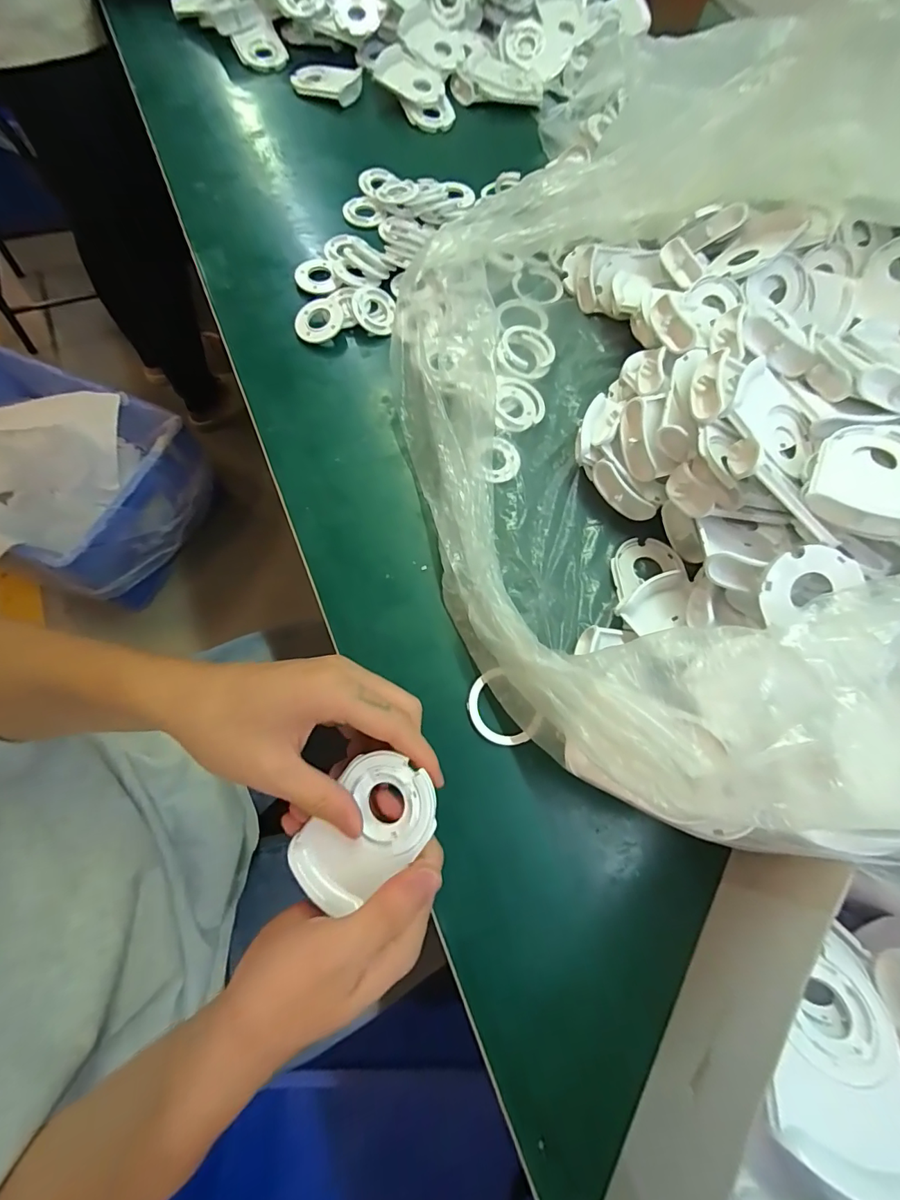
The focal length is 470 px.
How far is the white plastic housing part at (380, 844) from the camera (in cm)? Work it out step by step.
Endpoints: (424, 770), (319, 910)
Actual size ≈ 9.2 cm
Apparent size = √((424 - 319)² + (910 - 770)²) = 175 px
Depth = focal length × actual size / apparent size = 470 × 9.2 / 175 = 24.7 cm
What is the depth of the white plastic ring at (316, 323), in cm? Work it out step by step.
Endpoints: (294, 321), (343, 321)
Actual size ≈ 4.4 cm
Apparent size = 343 - 294 = 49 px
Depth = focal length × actual size / apparent size = 470 × 4.4 / 49 = 42.2 cm
